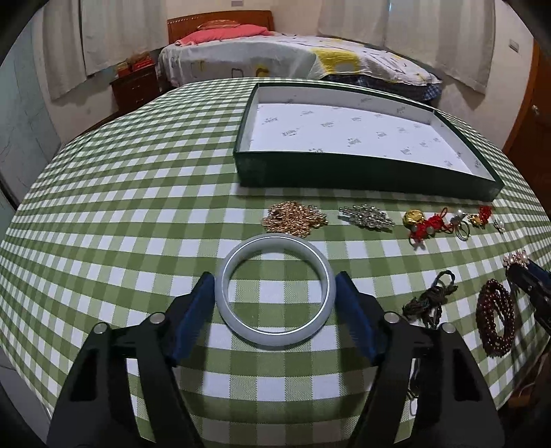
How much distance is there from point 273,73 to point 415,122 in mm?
510

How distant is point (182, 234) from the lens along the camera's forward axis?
0.471ft

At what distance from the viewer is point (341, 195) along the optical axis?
16.9cm

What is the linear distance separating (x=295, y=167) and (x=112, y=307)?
168 millimetres

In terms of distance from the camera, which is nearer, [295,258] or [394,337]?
[394,337]

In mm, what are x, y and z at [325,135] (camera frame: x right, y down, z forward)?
(59, -102, 229)

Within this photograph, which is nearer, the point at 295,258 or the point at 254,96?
the point at 295,258

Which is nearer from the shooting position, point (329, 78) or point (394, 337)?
point (394, 337)

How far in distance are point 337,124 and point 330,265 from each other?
0.208m

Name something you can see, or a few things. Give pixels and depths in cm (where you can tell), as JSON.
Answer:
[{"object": "checked desk", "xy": [138, 193], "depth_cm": 17.2}, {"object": "bangle", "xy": [277, 288]}]

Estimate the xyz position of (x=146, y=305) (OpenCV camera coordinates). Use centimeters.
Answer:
(-8.1, 5.3, 10.9)

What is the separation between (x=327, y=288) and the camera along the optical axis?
0.114 meters

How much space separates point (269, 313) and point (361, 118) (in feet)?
0.964

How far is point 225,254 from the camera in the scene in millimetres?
134

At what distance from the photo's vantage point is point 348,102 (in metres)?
0.289

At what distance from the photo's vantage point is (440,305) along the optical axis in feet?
0.331

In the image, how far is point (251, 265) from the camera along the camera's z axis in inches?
5.11

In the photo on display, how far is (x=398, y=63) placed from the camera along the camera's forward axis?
843 millimetres
